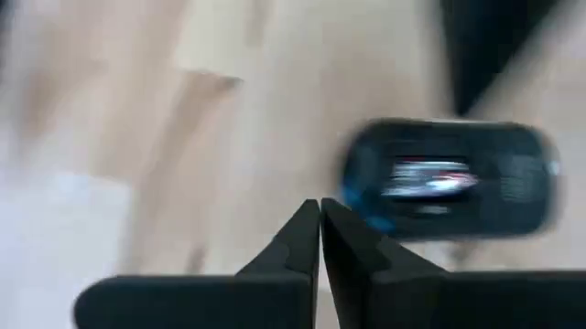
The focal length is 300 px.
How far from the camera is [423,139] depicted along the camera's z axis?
0.14 m

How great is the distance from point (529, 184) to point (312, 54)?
0.13 metres

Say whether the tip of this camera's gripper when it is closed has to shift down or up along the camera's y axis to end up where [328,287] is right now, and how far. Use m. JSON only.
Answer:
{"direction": "down", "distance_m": 0.048}

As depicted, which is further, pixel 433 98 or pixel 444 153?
pixel 433 98

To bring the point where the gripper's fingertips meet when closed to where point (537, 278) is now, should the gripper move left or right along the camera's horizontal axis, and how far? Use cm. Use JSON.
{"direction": "right", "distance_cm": 1.9}

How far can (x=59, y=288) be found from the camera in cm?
15.9

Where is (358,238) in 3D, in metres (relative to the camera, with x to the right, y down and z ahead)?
(0.017, 0.018, 0.073)

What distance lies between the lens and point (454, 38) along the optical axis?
0.323 feet

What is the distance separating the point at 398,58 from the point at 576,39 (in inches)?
4.33

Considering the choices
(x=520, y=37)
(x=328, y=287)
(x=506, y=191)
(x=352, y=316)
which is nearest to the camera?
(x=352, y=316)

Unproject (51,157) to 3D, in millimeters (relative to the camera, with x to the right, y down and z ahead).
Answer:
(-135, -4, 166)

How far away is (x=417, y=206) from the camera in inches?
5.20

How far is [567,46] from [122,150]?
27.0cm

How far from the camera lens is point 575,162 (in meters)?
0.17

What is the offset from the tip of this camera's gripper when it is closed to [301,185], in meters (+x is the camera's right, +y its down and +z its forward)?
(-0.005, -0.007, 0.057)

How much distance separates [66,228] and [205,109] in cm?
10.1

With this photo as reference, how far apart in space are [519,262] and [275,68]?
0.585ft

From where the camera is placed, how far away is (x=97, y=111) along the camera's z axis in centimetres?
16.8

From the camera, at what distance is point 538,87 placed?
17.6 cm

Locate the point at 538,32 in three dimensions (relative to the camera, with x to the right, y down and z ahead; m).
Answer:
(0.076, -0.041, 0.090)

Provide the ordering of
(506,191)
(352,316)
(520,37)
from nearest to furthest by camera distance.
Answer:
(352,316) < (520,37) < (506,191)

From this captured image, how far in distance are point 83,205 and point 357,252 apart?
163 mm

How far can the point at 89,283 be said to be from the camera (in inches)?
6.25

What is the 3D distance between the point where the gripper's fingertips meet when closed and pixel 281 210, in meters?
0.06

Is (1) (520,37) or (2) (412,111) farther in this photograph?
(2) (412,111)

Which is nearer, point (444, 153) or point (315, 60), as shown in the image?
point (444, 153)

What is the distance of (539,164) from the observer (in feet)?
0.45
